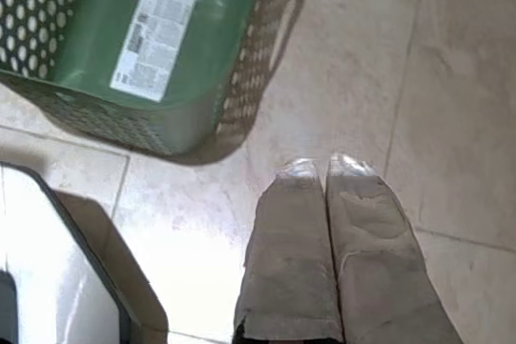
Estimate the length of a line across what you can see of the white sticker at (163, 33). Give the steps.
Real size ~ 7.2 cm
Opposite edges: (130, 22), (182, 40)
Size in the image = sqrt((182 - 130)**2 + (40 - 22)**2) = 55 px
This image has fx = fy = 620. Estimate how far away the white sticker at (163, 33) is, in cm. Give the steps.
Distance = focal length * real size / size in the image = 620 * 7.2 / 55 = 81.2 cm
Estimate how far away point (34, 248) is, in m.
0.52
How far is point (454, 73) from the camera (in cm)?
86.3
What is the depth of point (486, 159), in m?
0.84
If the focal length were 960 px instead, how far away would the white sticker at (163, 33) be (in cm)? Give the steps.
Distance = focal length * real size / size in the image = 960 * 7.2 / 55 = 125.7 cm
